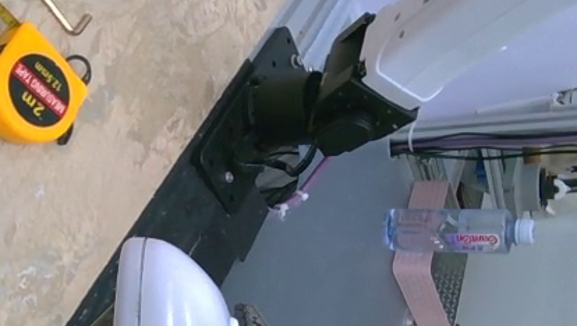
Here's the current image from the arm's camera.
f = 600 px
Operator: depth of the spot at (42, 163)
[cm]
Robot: Approx. 34.3 cm
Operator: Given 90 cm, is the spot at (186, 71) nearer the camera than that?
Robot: Yes
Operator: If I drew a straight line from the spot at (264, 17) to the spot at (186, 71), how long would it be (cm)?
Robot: Approx. 13.9 cm
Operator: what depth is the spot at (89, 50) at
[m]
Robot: Approx. 0.383 m
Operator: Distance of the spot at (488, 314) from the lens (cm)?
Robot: Approx. 294.1 cm
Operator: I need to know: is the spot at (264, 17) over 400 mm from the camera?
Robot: Yes
